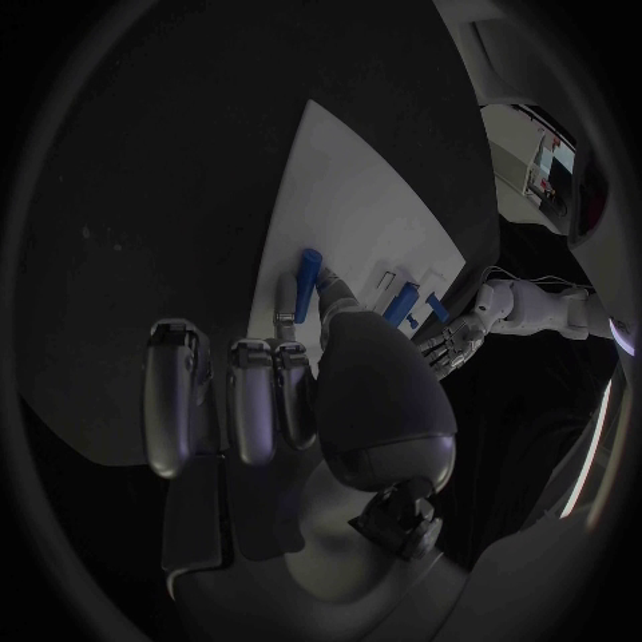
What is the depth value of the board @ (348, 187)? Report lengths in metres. About 0.111 m
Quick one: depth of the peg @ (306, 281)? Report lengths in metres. About 0.127 m
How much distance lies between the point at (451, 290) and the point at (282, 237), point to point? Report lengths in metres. About 0.409 m
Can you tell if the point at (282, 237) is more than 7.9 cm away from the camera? Yep
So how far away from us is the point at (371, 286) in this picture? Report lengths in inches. About 7.5 in
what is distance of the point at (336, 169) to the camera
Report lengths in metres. About 0.099 m
